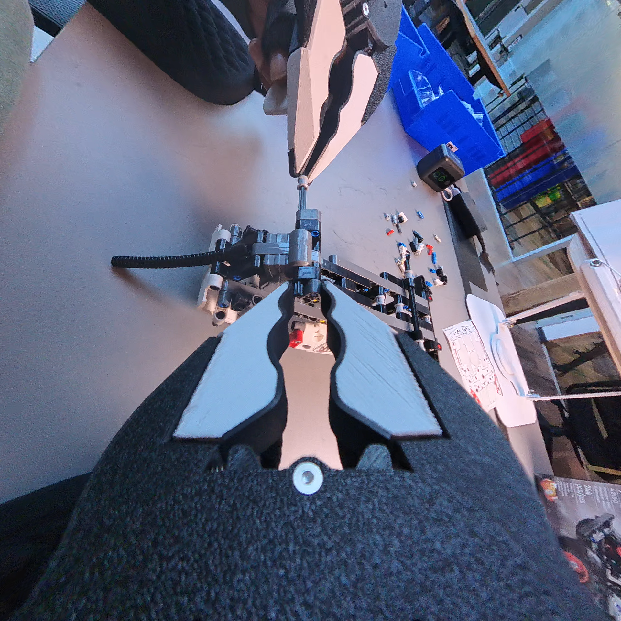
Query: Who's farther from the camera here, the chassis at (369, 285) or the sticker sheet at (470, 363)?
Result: sticker sheet
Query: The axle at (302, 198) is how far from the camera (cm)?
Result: 16
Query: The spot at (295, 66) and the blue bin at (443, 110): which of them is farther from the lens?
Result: blue bin at (443, 110)
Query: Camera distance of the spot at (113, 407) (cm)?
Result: 14
